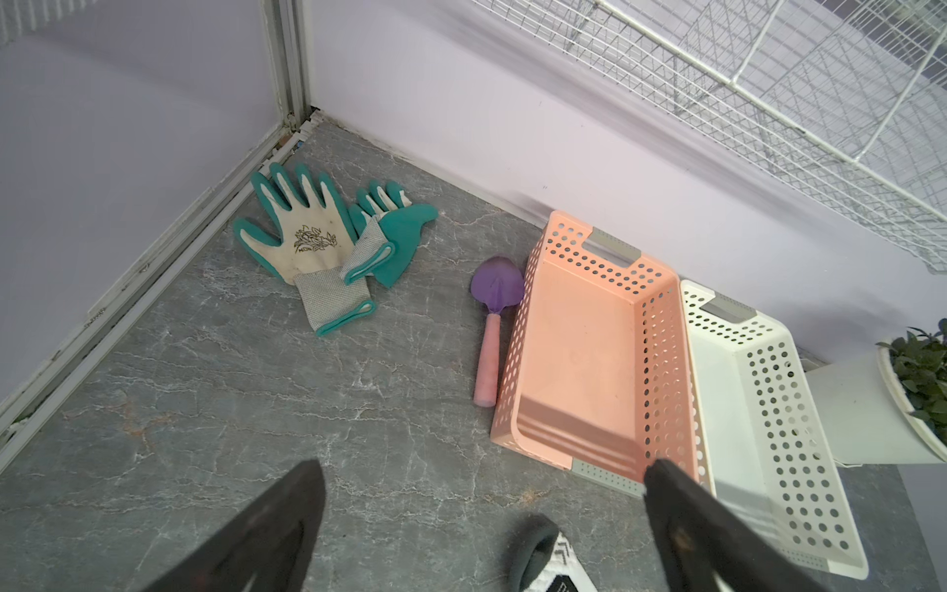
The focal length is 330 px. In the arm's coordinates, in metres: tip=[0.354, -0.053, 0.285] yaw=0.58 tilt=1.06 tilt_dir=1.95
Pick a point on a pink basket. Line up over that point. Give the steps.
Pink basket: pixel (597, 399)
Where the gripper would land: (377, 503)
Gap right in the picture ≈ 0.261 m
Gap up in the picture ≈ 0.110 m
Picture right, in the arm's axes = (cos(yaw), sin(yaw)) = (cos(0.58), sin(0.58)) = (0.836, 0.548)
Picture up, in the arm's axes = (-sin(yaw), cos(yaw)) = (-0.548, 0.836)
Move = gap right * picture right + gap up * picture up = 0.261 * (0.836, 0.548) + 0.110 * (-0.548, 0.836) = (0.158, 0.235) m
Target = tip + move = (0.354, -0.053) + (0.158, 0.235) = (0.512, 0.182) m
Length of the move = sqrt(0.158^2 + 0.235^2) = 0.283 m
Lined up before the move (within 0.02 m)? 0.283 >= 0.02, so no
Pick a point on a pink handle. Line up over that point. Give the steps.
Pink handle: pixel (488, 368)
Where the gripper would land: (377, 503)
Gap right in the picture ≈ 0.102 m
Gap up in the picture ≈ 0.125 m
Picture right, in the arm's axes = (cos(yaw), sin(yaw)) = (cos(0.58), sin(0.58)) = (0.836, 0.548)
Picture up, in the arm's axes = (-sin(yaw), cos(yaw)) = (-0.548, 0.836)
Move = gap right * picture right + gap up * picture up = 0.102 * (0.836, 0.548) + 0.125 * (-0.548, 0.836) = (0.017, 0.160) m
Target = tip + move = (0.354, -0.053) + (0.017, 0.160) = (0.371, 0.107) m
Length of the move = sqrt(0.017^2 + 0.160^2) = 0.161 m
Lined up before the move (within 0.02 m)? 0.161 >= 0.02, so no
